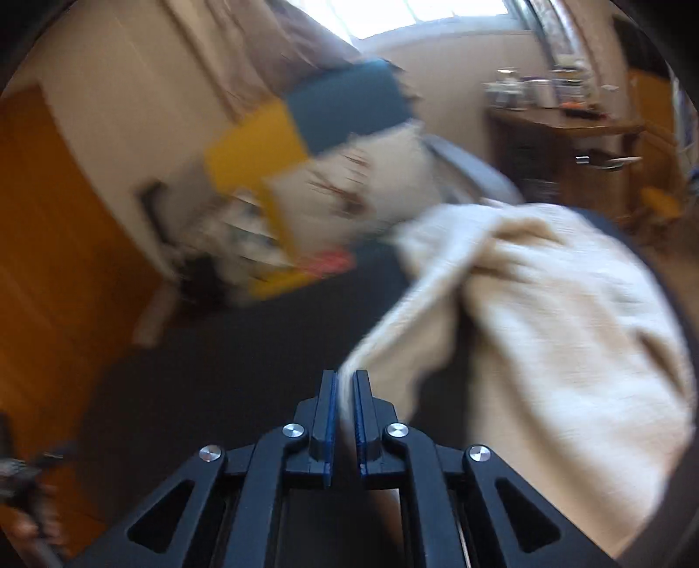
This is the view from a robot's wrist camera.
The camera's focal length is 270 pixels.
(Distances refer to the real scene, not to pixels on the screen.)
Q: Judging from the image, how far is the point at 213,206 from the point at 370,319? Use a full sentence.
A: Measured in 3D, the distance from the point at 213,206 to the point at 370,319 is 73.2 centimeters.
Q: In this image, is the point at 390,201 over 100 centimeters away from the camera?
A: No
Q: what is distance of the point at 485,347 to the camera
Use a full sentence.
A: The distance between the camera and the point at 485,347 comes out to 18.9 centimeters.
